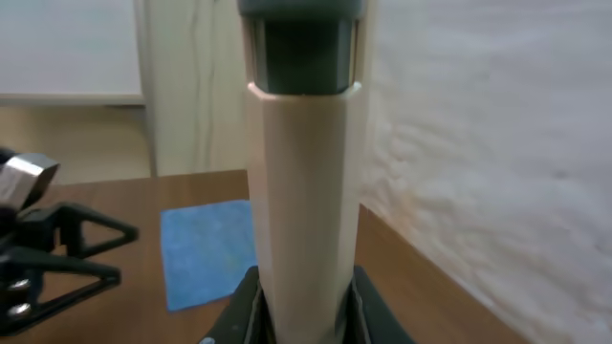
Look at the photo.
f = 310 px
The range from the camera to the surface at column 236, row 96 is 153.0 centimeters.
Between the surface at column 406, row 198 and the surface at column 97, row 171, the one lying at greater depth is the surface at column 97, row 171.
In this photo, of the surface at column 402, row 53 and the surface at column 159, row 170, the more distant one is the surface at column 159, row 170.
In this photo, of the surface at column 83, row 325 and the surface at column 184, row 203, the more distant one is the surface at column 184, row 203.
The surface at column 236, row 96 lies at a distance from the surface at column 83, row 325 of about 124.7 centimeters.
